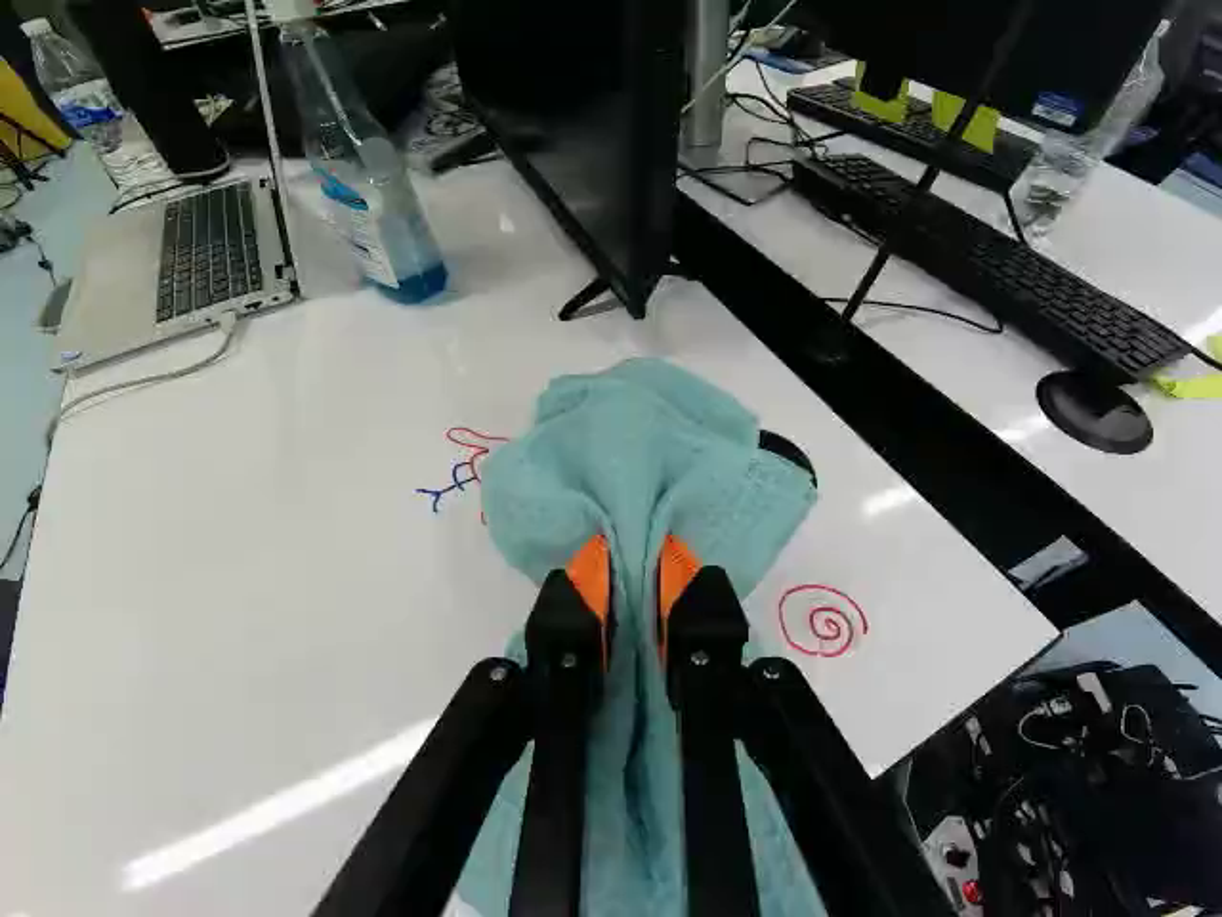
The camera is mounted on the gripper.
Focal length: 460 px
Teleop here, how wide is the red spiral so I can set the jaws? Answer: Looks like 2.2 inches.
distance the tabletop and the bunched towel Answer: It comes to 11.4 inches.
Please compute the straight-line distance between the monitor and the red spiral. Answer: About 15.9 inches, straight-line.
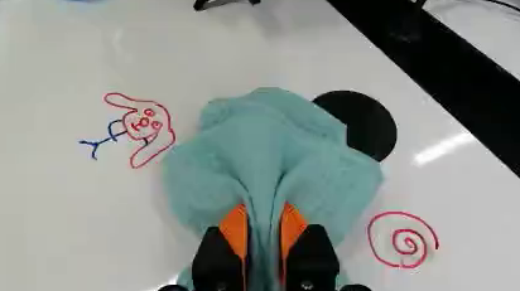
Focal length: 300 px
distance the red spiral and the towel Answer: It comes to 5.3 inches.
